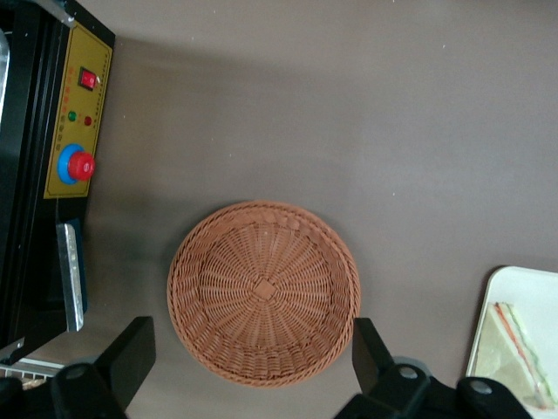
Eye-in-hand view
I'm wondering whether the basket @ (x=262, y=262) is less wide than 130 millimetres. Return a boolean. false
